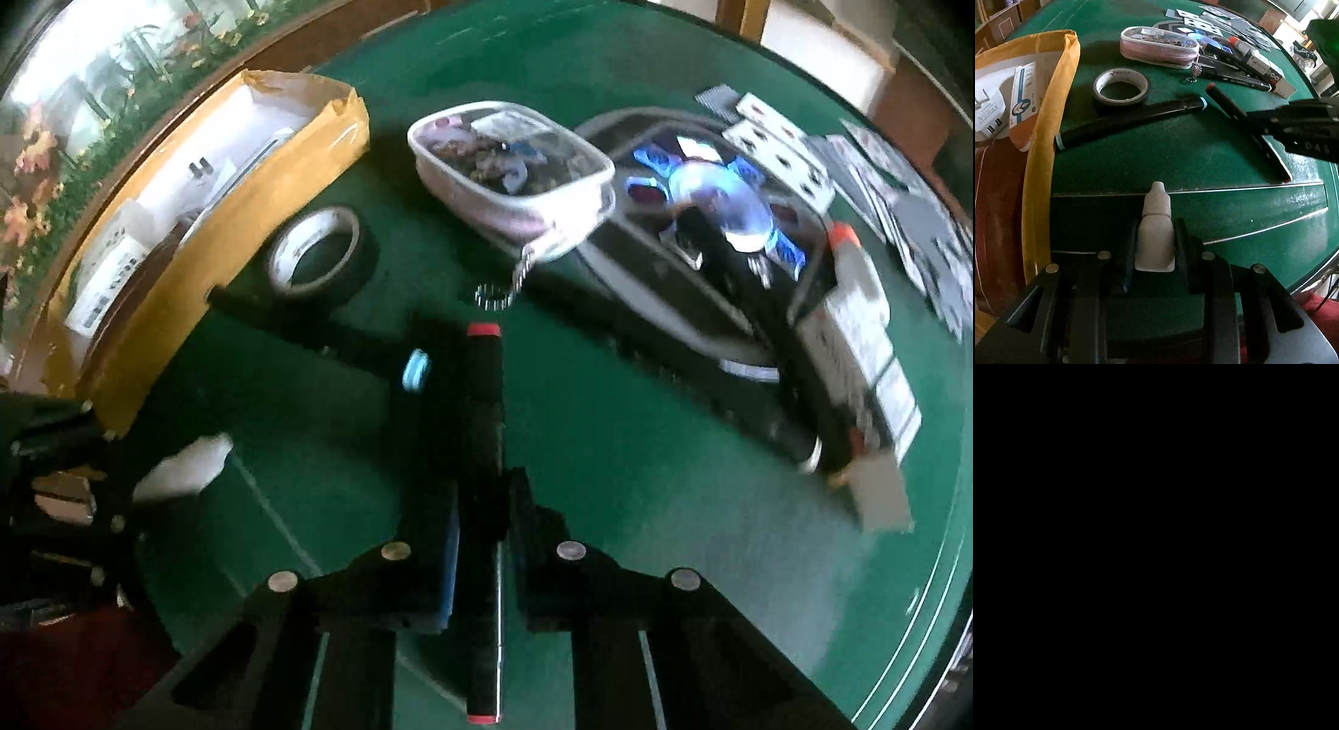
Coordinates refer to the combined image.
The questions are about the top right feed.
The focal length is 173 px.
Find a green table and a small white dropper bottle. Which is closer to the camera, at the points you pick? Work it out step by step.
Green table: at (1184, 156), depth: about 15.1 cm
Small white dropper bottle: at (1156, 224), depth: about 10.7 cm
Comparison: 10.7 < 15.1
Closer to the camera: small white dropper bottle
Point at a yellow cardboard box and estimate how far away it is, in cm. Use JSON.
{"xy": [1044, 134], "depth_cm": 10.2}
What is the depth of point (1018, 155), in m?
0.10
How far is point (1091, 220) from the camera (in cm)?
12.4
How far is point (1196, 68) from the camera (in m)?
0.17
